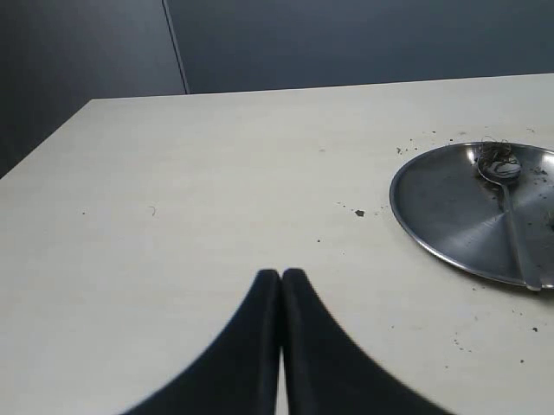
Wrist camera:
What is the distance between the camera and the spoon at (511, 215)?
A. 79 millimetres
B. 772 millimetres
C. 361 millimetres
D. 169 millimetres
C
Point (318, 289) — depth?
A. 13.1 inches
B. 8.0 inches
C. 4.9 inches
A
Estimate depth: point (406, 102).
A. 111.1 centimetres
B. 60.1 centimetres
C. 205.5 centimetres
B
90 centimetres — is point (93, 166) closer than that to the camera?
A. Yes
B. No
A
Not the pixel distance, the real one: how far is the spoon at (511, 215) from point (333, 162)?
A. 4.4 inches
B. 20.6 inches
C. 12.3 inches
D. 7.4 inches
D
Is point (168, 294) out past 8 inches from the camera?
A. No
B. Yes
B
